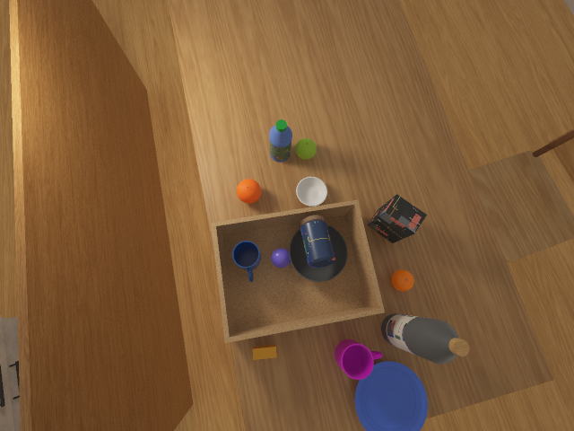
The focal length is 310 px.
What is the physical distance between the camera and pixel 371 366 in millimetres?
768

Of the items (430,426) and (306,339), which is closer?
(306,339)

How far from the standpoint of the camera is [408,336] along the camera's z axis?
2.287 feet

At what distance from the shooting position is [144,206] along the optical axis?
1459mm

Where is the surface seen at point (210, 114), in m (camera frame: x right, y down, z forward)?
(-0.255, -0.336, 1.018)

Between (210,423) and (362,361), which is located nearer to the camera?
(362,361)

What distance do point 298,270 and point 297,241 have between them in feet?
0.284

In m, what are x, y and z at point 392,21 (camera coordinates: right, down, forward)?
(0.397, -0.731, 1.153)

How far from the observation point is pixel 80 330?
0.787 m

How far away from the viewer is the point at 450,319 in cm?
88.7

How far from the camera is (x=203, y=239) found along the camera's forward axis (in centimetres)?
173.7

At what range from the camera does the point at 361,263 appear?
853 millimetres

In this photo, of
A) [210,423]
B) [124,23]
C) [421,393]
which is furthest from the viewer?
[124,23]

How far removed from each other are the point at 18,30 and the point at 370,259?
110.0cm

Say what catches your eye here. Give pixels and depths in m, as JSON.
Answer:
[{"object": "box", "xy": [396, 219], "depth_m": 0.795}, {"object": "ball", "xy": [281, 258], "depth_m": 0.850}, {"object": "mug", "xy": [247, 257], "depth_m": 0.898}]

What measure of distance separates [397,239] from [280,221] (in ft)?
1.127

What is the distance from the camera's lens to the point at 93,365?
81.1 cm

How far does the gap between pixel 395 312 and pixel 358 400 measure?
0.254 m
